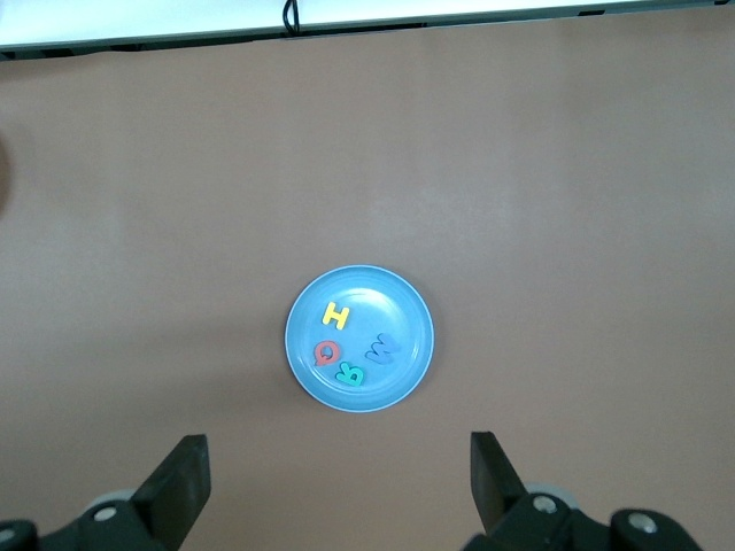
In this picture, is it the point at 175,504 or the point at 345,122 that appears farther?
the point at 345,122

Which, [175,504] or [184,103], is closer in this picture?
[175,504]

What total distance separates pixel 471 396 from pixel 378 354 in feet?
0.471

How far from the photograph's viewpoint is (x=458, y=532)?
621 millimetres

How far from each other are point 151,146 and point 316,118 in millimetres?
229

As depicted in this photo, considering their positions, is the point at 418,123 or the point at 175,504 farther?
the point at 418,123

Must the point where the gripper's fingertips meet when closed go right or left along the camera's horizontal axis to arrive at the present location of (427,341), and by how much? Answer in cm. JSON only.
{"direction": "right", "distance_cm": 8.8}

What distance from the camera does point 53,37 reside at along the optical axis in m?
0.584

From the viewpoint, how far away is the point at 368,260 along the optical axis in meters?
0.611

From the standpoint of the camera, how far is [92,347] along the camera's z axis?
1.995 feet

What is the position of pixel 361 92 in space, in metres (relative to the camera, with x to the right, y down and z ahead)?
(-0.012, -0.254, 0.607)

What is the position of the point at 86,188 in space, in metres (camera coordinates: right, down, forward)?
(-0.388, -0.121, 0.603)

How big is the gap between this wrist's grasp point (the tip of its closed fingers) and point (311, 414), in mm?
476

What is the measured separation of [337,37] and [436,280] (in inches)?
14.23

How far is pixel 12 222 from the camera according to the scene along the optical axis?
1.978ft

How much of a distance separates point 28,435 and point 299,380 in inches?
15.32

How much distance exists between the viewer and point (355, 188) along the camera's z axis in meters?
0.609

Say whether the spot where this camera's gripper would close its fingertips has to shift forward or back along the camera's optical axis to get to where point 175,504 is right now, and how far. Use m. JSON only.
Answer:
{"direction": "back", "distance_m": 0.042}

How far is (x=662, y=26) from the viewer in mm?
612

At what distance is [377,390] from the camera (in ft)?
1.980

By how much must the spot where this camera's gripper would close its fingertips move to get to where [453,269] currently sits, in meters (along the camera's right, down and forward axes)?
(0.125, -0.071, 0.450)

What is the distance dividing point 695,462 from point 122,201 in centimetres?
88.1

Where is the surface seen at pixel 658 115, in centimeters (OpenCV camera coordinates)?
(40.2, -22.6, 61.4)

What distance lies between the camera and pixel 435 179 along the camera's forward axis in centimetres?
61.1

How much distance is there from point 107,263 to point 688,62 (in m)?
0.851
